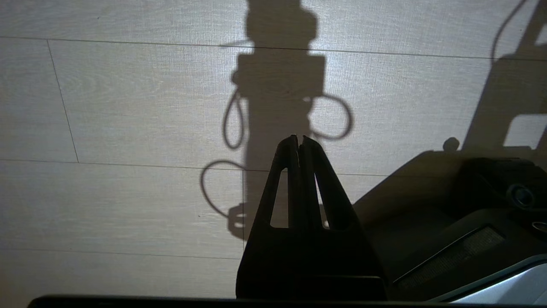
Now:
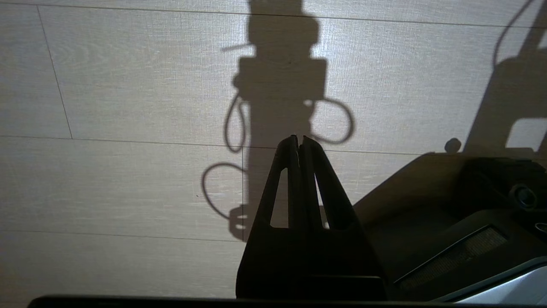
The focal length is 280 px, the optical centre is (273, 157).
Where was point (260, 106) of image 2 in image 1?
[259, 132]
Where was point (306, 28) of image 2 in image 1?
[303, 60]
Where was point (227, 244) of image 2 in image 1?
[228, 262]
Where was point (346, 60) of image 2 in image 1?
[342, 90]
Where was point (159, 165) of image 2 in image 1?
[162, 187]
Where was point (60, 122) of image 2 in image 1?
[67, 147]
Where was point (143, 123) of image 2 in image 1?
[147, 148]
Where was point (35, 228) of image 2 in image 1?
[41, 246]
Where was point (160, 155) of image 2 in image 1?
[164, 178]
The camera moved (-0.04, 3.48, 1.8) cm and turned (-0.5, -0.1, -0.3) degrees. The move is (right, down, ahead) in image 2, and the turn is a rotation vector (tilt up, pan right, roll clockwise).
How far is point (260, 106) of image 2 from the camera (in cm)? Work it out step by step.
In image 1: (259, 132)
Lens distortion: small
With the camera's turn undone = (259, 132) rotated by (0.5, 0.1, 0.3) degrees = (260, 129)
Shift in y = 129 - 106 = 23 px
Pixels from centre = 129 - 157 = -28 px
Depth = (focal length × move down - pixels from centre × move ahead) / shift = (280 × 3.48 - (-28) × 1.8) / 23 = (974.4 - (-50.4)) / 23 = 1024.8 / 23 = 44.6 cm
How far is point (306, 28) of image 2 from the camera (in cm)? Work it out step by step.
In image 1: (303, 60)
Lens distortion: small
With the camera's turn undone = (303, 60) rotated by (0.5, 0.1, 0.3) degrees = (304, 57)
Shift in y = 57 - 28 = 29 px
Pixels from centre = 57 - 157 = -100 px
Depth = (focal length × move down - pixels from centre × move ahead) / shift = (280 × 3.48 - (-100) × 1.8) / 29 = (974.4 - (-180)) / 29 = 1154.4 / 29 = 39.8 cm
